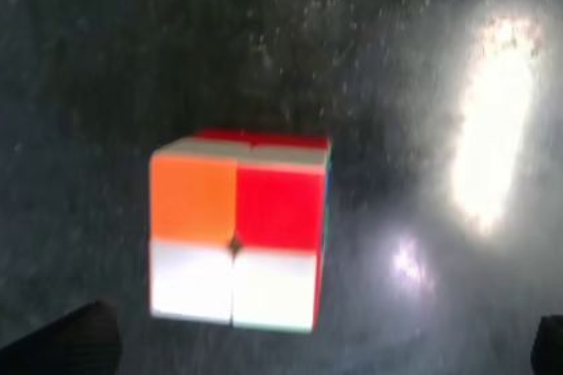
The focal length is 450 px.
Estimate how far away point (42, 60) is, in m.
0.174
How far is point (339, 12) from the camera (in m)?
0.164
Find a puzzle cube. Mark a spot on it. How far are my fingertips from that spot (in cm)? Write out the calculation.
Where the fingertips would meet: at (333, 314), depth ≈ 9.9 cm
Puzzle cube: at (235, 181), depth ≈ 12.7 cm
Forward = object depth − fingertip depth = 12.7 − 9.9 = 2.8 cm
Right of the fingertips ≈ -2.8 cm
Down from the fingertips ≈ -3.0 cm
Total distance = √(forward² + right² + down²) = √(2.8² + (-2.8)² + (-3.0)²) = 5.0 cm
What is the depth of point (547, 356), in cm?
9.2
